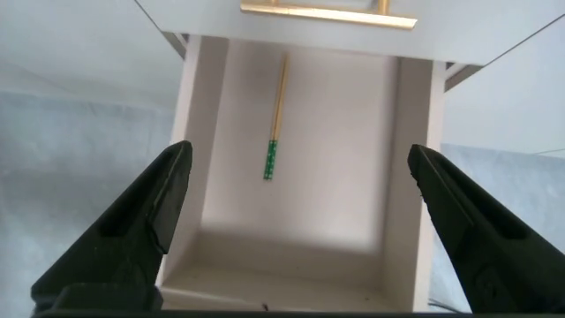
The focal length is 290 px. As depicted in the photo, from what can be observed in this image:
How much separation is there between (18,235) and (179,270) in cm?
81.3

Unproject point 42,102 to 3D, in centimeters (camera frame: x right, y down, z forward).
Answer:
(-76.4, -17.8, 91.6)

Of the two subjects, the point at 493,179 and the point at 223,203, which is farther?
the point at 493,179

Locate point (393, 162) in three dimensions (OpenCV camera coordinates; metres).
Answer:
(0.187, 0.006, 0.478)

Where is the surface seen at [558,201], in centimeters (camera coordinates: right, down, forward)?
(76.1, 11.9, 78.2)

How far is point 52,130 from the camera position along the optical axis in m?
0.910

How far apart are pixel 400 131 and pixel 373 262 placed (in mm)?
223

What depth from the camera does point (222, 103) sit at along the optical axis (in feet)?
1.693

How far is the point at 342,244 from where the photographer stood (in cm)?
48.9

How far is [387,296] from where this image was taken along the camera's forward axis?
1.454 ft

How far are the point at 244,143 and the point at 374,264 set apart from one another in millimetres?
304

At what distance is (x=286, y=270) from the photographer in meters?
0.492

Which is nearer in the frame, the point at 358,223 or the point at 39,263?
the point at 358,223

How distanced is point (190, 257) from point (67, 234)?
653 millimetres

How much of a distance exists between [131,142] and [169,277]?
60.1 cm

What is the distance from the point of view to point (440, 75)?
1.222 feet

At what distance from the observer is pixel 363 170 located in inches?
19.24

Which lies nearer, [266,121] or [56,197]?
[266,121]

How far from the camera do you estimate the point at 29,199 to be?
90.4 centimetres

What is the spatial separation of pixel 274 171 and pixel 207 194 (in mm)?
124

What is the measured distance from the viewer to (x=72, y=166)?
0.900 m
